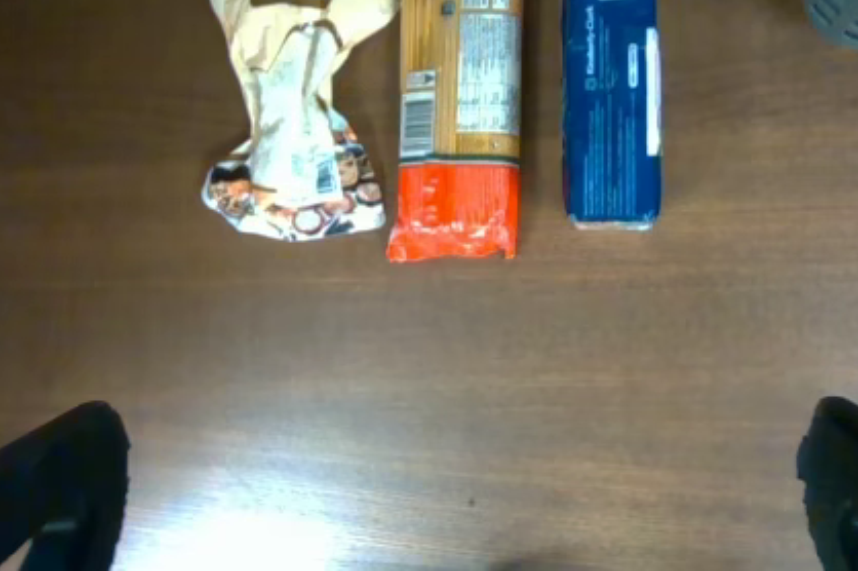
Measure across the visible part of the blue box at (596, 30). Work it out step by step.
Physical size ≈ 5.3 cm
Opposite edges: (563, 31), (655, 29)
Apparent size = √((655 - 563)² + (31 - 29)²) = 92 px
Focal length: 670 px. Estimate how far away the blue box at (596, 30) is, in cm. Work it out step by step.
Distance = focal length × physical size / apparent size = 670 × 5.3 / 92 = 38.6 cm
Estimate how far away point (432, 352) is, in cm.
46.6
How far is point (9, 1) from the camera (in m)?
0.577
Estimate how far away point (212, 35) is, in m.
0.528
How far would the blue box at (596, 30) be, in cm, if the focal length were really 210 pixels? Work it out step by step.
Distance = focal length × physical size / apparent size = 210 × 5.3 / 92 = 12.1 cm
